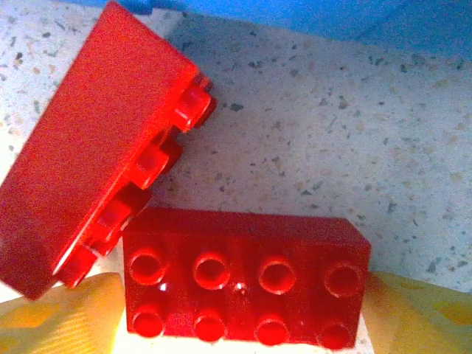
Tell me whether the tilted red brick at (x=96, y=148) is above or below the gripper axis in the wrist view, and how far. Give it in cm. 5.3 up
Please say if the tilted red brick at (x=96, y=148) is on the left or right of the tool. left
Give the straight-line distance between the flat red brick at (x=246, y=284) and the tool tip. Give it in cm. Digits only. 2.2
